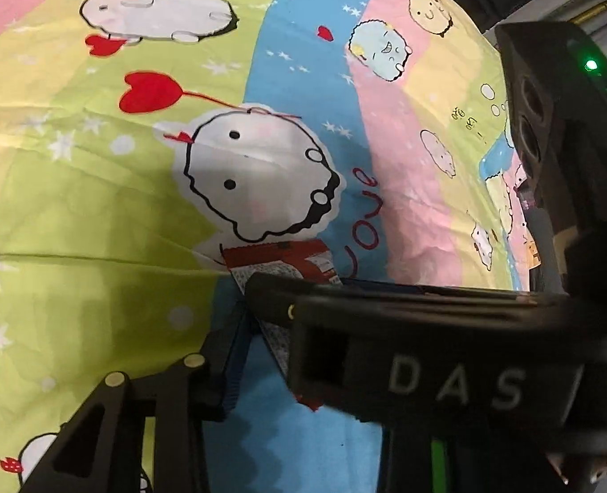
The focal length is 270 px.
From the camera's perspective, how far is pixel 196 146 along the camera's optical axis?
0.134 meters

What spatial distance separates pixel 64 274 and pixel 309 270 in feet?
0.365

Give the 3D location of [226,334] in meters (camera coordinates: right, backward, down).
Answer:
(-0.028, -0.092, 0.032)

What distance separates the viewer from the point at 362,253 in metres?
0.177

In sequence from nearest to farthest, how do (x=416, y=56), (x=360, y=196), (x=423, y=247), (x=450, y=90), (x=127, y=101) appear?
(x=127, y=101), (x=360, y=196), (x=423, y=247), (x=416, y=56), (x=450, y=90)

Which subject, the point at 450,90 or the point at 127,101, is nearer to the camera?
the point at 127,101

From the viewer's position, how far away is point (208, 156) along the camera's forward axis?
13.7cm

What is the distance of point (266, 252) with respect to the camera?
12.9cm

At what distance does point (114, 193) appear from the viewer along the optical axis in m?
0.102

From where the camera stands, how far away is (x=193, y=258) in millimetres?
116

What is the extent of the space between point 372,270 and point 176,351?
5.03 inches

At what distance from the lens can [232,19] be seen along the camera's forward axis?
194 mm

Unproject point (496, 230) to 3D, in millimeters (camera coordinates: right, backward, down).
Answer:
(341, -394, -27)

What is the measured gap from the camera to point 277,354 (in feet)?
0.373

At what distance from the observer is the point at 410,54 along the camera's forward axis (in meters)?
0.321

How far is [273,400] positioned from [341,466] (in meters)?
0.063

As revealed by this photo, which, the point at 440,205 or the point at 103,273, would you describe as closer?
the point at 103,273

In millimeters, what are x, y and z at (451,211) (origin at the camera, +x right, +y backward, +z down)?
(169, -277, -39)

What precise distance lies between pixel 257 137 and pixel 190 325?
0.117 m

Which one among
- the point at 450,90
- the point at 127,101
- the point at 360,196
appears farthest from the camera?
the point at 450,90

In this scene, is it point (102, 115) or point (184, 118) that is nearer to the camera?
point (102, 115)

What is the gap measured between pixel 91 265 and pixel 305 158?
142mm

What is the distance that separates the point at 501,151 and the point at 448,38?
10.30 inches
